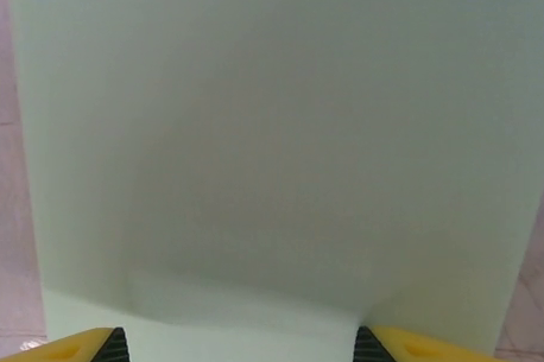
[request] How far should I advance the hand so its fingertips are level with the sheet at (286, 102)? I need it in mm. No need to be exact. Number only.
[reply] 10
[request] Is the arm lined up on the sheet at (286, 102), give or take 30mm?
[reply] no
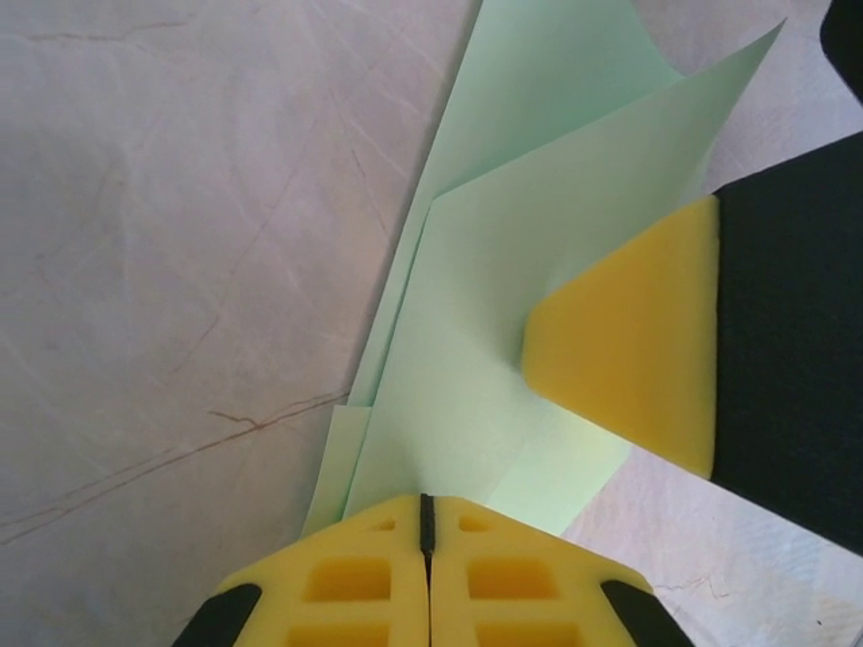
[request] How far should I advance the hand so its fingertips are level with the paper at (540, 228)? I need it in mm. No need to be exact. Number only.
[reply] 41
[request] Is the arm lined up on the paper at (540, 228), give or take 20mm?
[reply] no
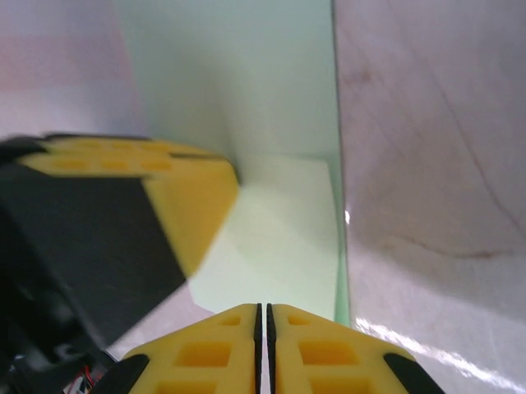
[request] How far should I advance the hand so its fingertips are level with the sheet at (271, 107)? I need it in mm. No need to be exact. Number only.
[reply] 37
